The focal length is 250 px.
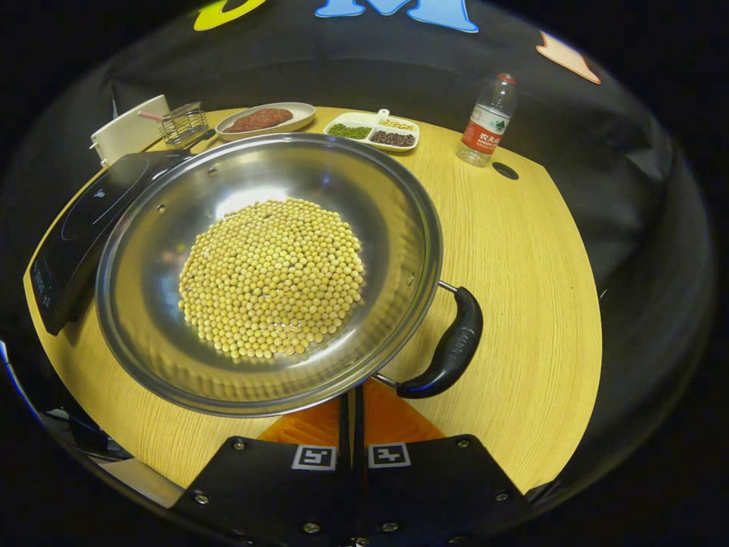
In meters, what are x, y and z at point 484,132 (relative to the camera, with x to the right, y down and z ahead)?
(0.194, -0.252, 0.290)

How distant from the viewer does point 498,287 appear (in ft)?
0.714

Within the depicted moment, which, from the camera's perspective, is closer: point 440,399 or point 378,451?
point 378,451

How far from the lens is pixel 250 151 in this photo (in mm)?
198

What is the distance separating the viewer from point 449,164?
1.109 feet

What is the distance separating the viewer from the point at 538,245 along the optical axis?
0.259 metres

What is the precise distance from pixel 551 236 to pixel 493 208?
10.5 centimetres

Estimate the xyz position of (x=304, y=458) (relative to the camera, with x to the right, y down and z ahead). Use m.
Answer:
(-0.019, 0.070, 0.057)

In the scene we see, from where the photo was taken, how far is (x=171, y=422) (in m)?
0.115

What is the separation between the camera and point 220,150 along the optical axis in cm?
18.7

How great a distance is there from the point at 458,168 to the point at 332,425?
398 mm

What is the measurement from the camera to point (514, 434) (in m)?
0.135

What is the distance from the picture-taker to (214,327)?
15.5 cm

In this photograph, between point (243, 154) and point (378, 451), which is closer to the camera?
point (378, 451)

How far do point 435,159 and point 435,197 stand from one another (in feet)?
0.378

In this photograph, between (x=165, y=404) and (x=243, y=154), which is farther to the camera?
(x=243, y=154)

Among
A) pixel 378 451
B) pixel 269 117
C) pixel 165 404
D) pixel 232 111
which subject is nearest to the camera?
pixel 378 451

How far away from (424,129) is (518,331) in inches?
18.24

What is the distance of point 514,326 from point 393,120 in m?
0.459

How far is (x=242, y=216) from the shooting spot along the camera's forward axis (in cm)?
21.0

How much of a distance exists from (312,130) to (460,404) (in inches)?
19.93

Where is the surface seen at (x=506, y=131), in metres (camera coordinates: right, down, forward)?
(0.322, -0.357, 0.382)

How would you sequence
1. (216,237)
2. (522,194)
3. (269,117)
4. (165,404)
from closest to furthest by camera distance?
1. (165,404)
2. (216,237)
3. (522,194)
4. (269,117)
